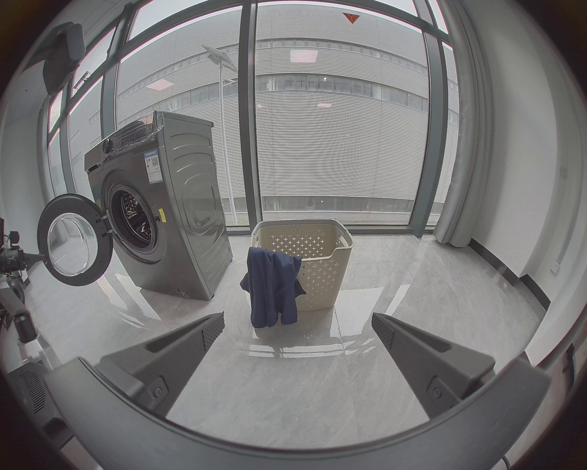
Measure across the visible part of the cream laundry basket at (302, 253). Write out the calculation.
Physical size ≈ 42.1 cm
Edge pixels: (301, 219), (305, 310)
Size in the image = √((305 - 301)² + (310 - 219)²) = 91 px
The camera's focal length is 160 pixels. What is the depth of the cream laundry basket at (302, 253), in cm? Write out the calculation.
Distance = focal length × physical size / size in the image = 160 × 42.1 / 91 = 74.0 cm
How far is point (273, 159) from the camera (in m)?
1.126
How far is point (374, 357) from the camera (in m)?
0.479
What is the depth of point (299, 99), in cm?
91.5
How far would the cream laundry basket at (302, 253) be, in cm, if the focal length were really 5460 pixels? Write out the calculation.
Distance = focal length × physical size / size in the image = 5460 × 42.1 / 91 = 2526.0 cm
